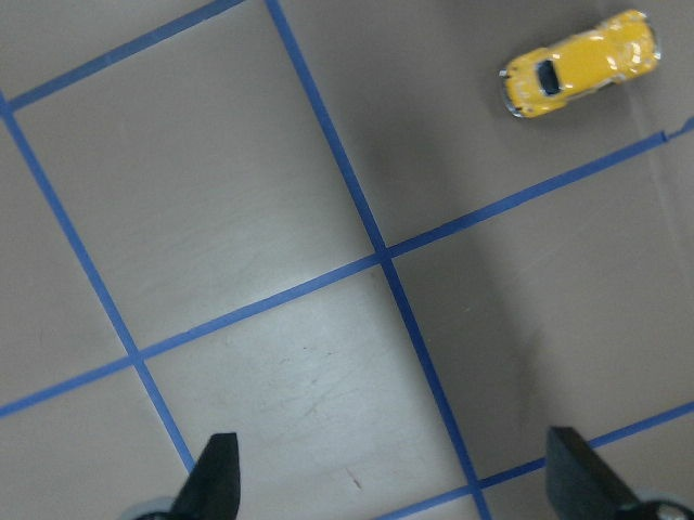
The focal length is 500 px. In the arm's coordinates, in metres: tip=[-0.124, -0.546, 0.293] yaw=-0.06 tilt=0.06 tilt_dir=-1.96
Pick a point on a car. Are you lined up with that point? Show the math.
Car: pixel (618, 51)
Spot straight below the gripper: (369, 272)
Gap right in the picture ≈ 0.188 m
Gap up in the picture ≈ 0.180 m
Picture right, in the arm's axes = (cos(yaw), sin(yaw)) = (cos(-0.06), sin(-0.06)) = (0.998, -0.060)
Picture up, in the arm's axes = (-sin(yaw), cos(yaw)) = (0.060, 0.998)
Move = gap right · picture right + gap up · picture up = 0.188 · (0.998, -0.060) + 0.180 · (0.060, 0.998) = (0.198, 0.168) m
New position = tip + move = (-0.124, -0.546) + (0.198, 0.168) = (0.074, -0.378) m
Length of the move = √(0.198² + 0.168²) = 0.260 m
Lined up (within 0.02 m)? 0.260 ≥ 0.02, so no
